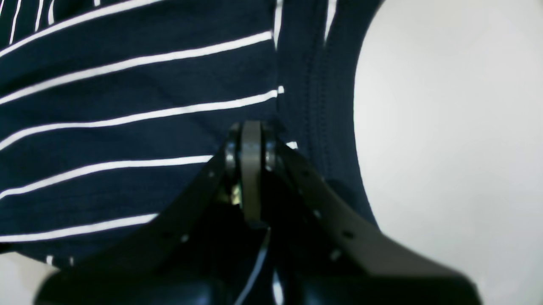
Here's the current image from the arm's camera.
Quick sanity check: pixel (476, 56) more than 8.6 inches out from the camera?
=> Nope.
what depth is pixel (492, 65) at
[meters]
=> Approximately 0.119 meters.
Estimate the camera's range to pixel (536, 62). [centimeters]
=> Approximately 11.7 centimeters.
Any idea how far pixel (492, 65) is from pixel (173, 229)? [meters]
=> Approximately 0.166 meters.
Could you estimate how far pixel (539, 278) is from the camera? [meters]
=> Approximately 0.120 meters.
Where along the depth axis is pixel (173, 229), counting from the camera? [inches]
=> Approximately 2.4 inches.
